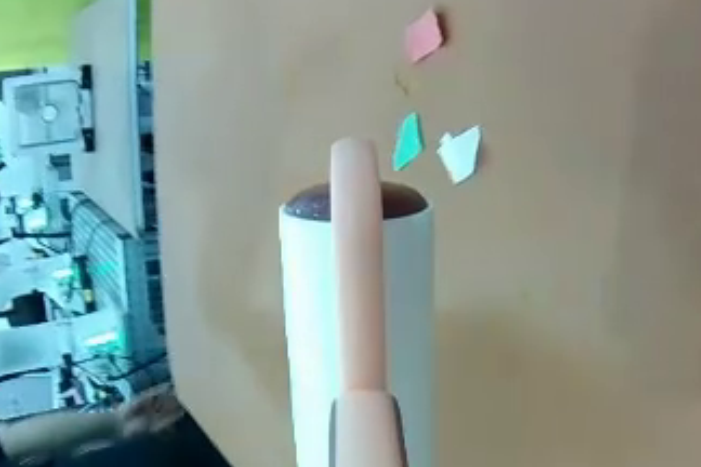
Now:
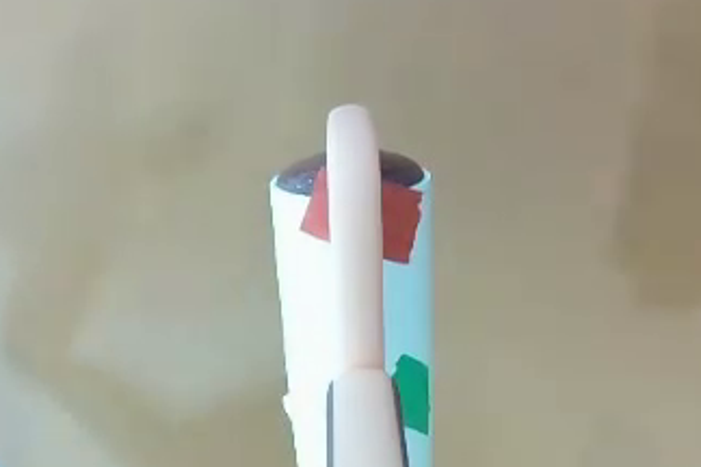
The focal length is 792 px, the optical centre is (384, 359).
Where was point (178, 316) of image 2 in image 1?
hidden
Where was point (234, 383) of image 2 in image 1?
hidden
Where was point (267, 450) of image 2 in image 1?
hidden
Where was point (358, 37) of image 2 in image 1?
out of view
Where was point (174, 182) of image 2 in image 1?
[316, 113]
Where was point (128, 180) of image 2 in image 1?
[281, 118]
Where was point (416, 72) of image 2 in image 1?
out of view
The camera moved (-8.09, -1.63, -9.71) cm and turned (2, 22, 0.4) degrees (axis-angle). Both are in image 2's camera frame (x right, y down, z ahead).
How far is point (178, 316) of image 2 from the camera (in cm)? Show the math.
In image 1: hidden, so can't triangulate
Depth: about 57.3 cm
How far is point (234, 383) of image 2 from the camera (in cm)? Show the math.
In image 1: hidden, so can't triangulate
Depth: about 53.9 cm
